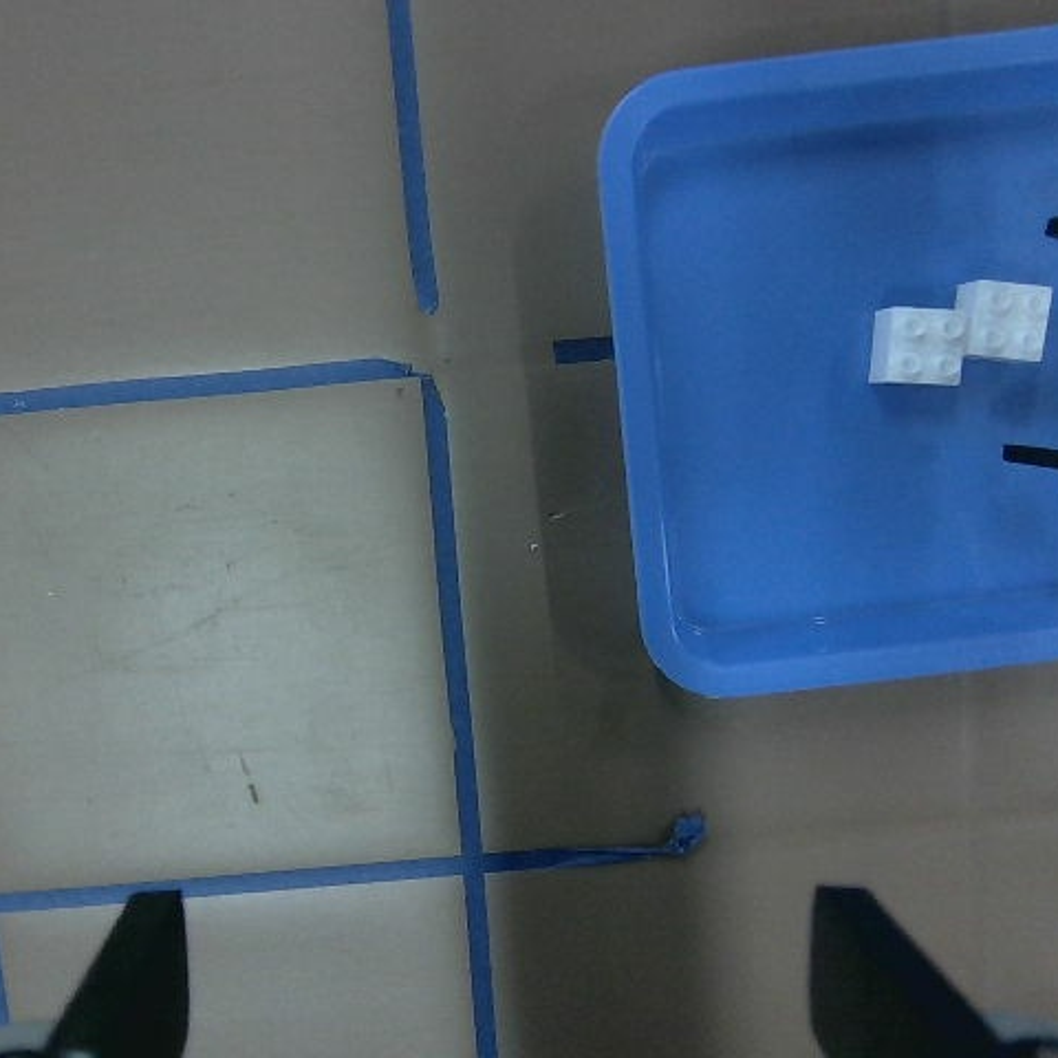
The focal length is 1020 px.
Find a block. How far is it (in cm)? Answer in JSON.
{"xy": [920, 342], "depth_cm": 44.2}
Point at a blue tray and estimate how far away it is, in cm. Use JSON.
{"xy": [838, 530], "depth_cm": 47.2}
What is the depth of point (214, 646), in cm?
48.1
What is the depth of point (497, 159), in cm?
45.2
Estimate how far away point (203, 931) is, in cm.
49.9
